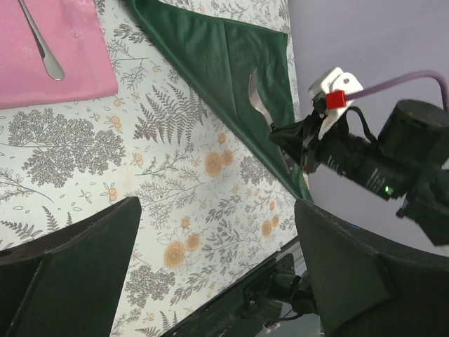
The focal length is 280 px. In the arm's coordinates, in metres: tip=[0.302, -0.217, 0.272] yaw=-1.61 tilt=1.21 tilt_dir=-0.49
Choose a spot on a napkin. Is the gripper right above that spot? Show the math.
Napkin: pixel (67, 24)
Where the gripper would land: (55, 203)
Offset right in the image ~ -0.008 m (measured in the arm's xy plane; from this camera angle, the point appears right of the landing spot)
Offset up in the image ~ 0.211 m
Image right, in the arm's axes = (cos(yaw), sin(yaw)) = (cos(-1.61), sin(-1.61)) = (-0.039, -0.999)
Image up, in the arm's axes = (-sin(yaw), cos(yaw)) = (0.999, -0.039)
Move = offset right * image right + offset up * image up = -0.008 * (-0.039, -0.999) + 0.211 * (0.999, -0.039) = (0.211, 0.000) m
Goal = tip + move = (0.302, -0.217) + (0.211, 0.000) = (0.513, -0.217) m
Distance to move = sqrt(0.211**2 + 0.000**2) = 0.211 m
Lined up (within 0.02 m)? 0.211 >= 0.02, so no
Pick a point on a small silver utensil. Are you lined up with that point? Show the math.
Small silver utensil: pixel (53, 68)
Where the gripper would land: (55, 203)
Offset right in the image ~ -0.017 m
Offset up in the image ~ 0.154 m
Image right, in the arm's axes = (cos(yaw), sin(yaw)) = (cos(-1.61), sin(-1.61)) = (-0.039, -0.999)
Image up, in the arm's axes = (-sin(yaw), cos(yaw)) = (0.999, -0.039)
Move = offset right * image right + offset up * image up = -0.017 * (-0.039, -0.999) + 0.154 * (0.999, -0.039) = (0.155, 0.011) m
Goal = tip + move = (0.302, -0.217) + (0.155, 0.011) = (0.457, -0.206) m
Distance to move = sqrt(0.155**2 + 0.011**2) = 0.155 m
Lined up (within 0.02 m)? 0.155 >= 0.02, so no
